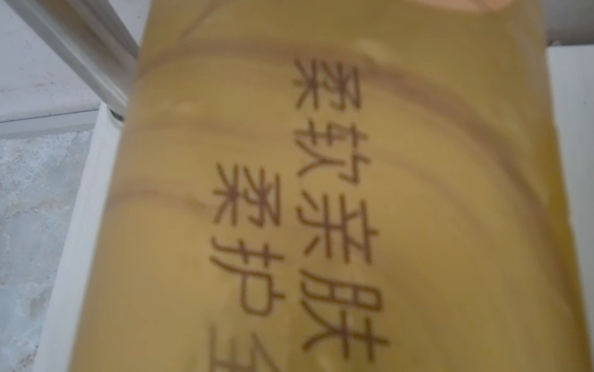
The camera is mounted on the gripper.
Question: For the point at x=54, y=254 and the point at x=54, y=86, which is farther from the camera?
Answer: the point at x=54, y=86

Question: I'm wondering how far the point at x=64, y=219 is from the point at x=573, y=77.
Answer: 11.3 inches

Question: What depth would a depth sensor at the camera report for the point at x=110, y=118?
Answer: 6.7 inches

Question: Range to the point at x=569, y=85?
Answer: 5.4 inches

